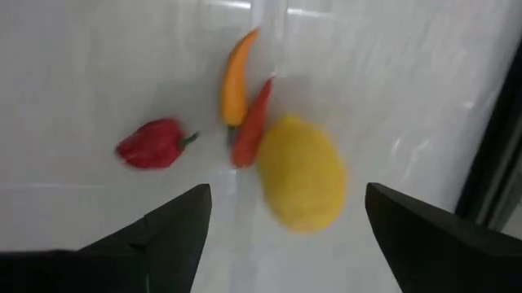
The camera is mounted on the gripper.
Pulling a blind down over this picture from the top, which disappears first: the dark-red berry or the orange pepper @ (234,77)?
The orange pepper.
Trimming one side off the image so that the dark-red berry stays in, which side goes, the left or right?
Right.
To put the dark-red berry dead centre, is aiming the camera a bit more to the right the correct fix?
No.
